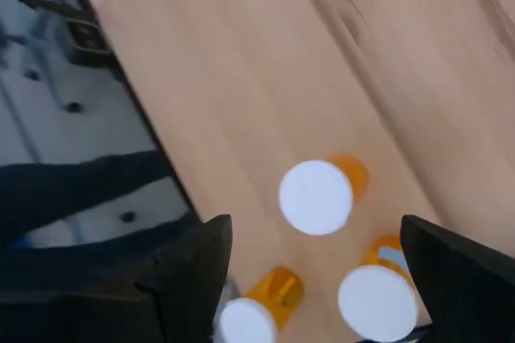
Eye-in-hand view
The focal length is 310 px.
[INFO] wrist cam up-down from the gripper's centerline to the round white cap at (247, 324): 12.3 centimetres down.
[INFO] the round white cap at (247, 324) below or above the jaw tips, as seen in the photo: Below.
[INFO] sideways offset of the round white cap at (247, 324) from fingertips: 4.1 centimetres to the left.
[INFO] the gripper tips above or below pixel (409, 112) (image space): Below.
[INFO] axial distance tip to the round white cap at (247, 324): 7.3 centimetres.
